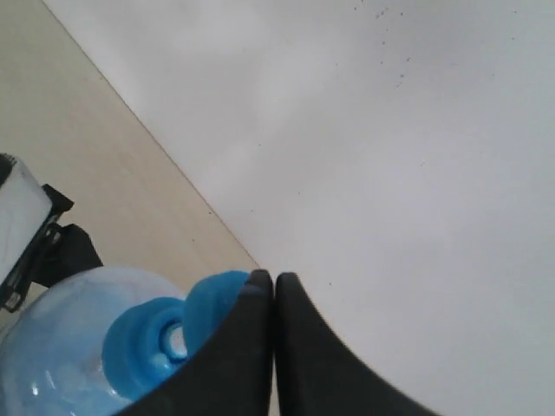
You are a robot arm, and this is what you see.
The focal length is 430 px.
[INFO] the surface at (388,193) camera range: 0.399 metres
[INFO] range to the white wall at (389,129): 0.373 metres
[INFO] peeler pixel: not in view
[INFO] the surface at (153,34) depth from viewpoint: 0.467 metres
